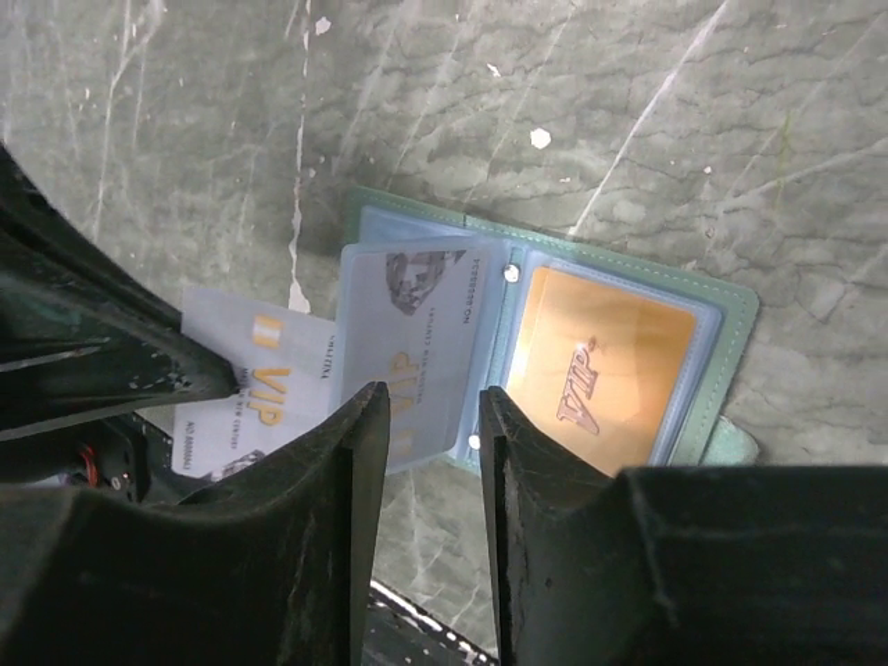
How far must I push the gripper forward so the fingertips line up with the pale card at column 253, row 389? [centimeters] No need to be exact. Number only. 2
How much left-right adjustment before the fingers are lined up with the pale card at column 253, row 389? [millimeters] left by 66
